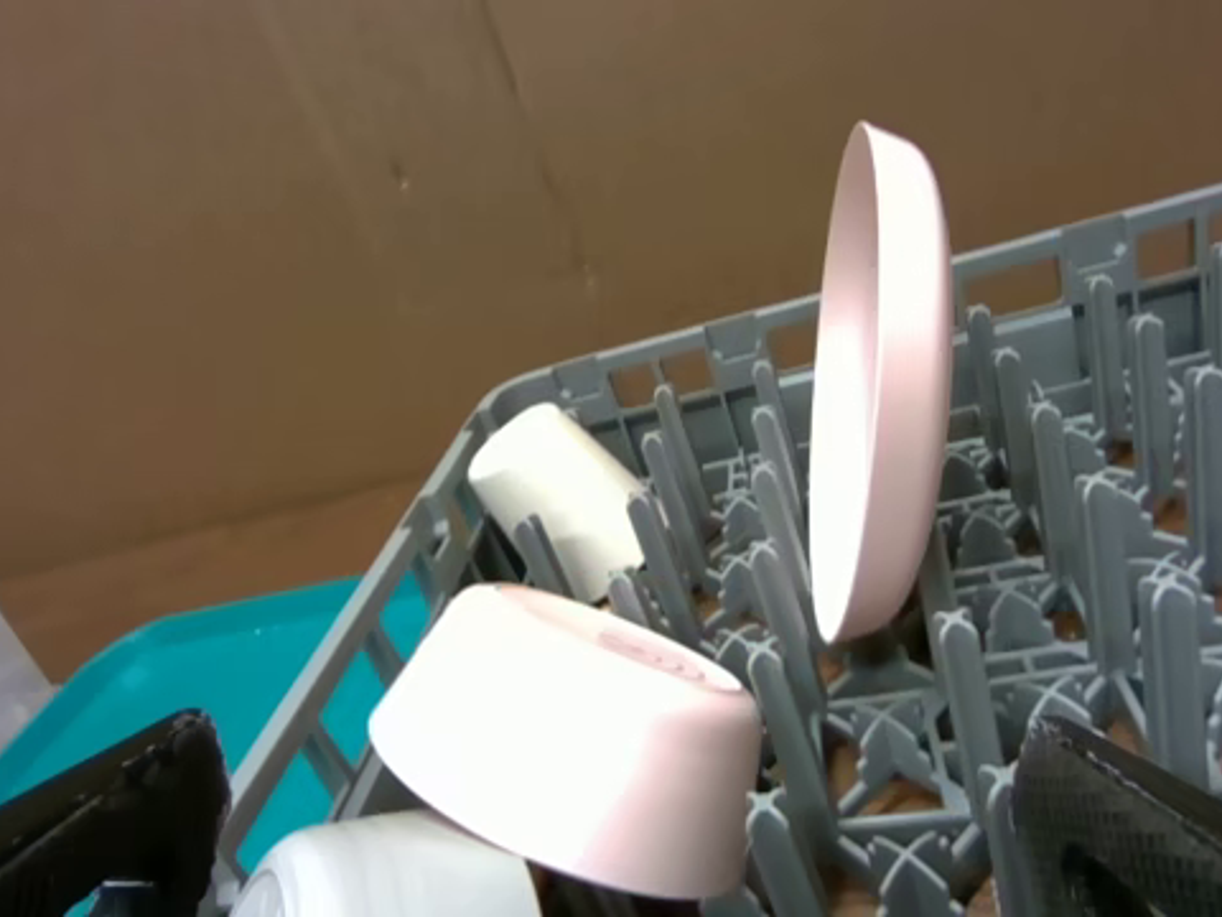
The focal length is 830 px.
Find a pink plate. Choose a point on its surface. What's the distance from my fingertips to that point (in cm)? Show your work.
Where the fingertips would meet: pixel (615, 758), depth ≈ 9.5 cm
Pink plate: pixel (887, 271), depth ≈ 21.7 cm
Forward = object depth - fingertip depth = 21.7 - 9.5 = 12.2 cm
Right of the fingertips ≈ 7.1 cm
Down from the fingertips ≈ -8.3 cm
Distance = √(forward² + right² + down²) = √(12.2² + 7.1² + (-8.3)²) = 16.4 cm
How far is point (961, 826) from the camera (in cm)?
24.9
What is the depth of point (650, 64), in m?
0.521
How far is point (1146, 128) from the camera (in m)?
0.496
